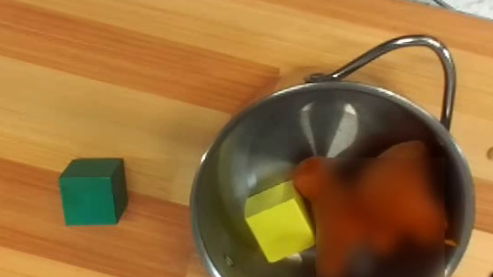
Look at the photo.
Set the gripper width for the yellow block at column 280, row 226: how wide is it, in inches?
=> 1.2 in.
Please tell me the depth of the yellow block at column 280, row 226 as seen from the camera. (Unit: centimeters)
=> 34.2 cm.
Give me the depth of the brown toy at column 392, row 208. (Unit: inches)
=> 12.7 in.
